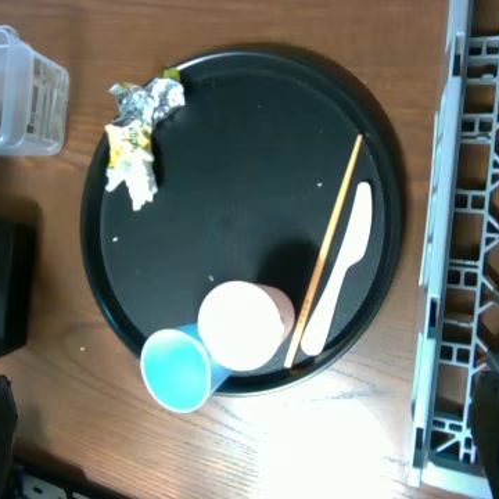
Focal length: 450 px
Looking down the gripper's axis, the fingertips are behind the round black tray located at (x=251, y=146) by 407 millimeters.
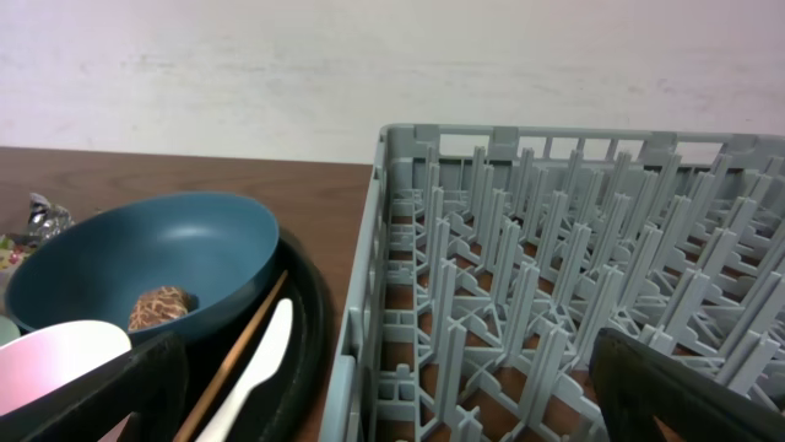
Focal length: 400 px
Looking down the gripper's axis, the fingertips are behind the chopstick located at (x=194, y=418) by 104 millimeters.
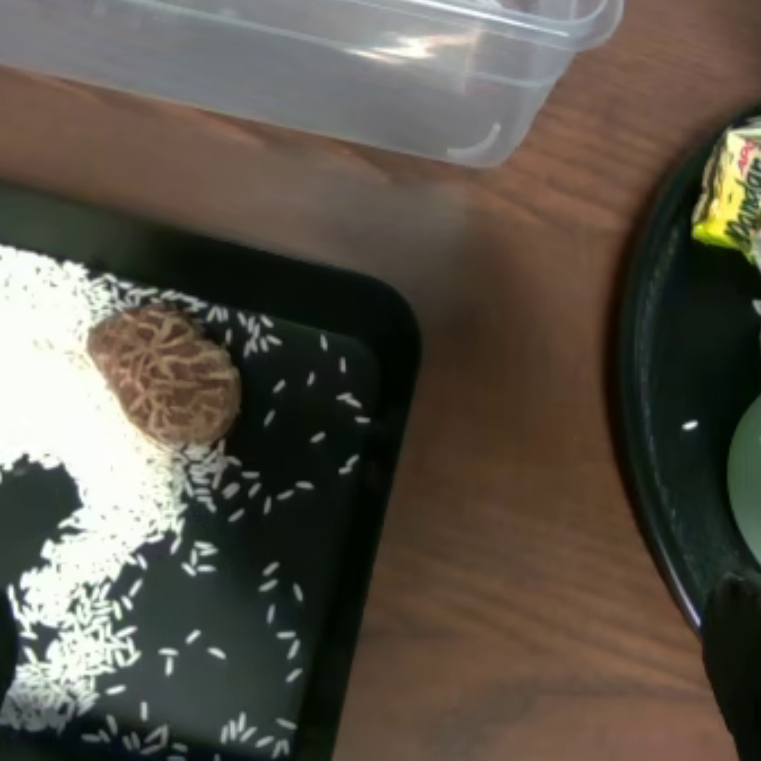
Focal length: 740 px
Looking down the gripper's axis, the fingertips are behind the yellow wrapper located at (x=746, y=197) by 248 millimeters.
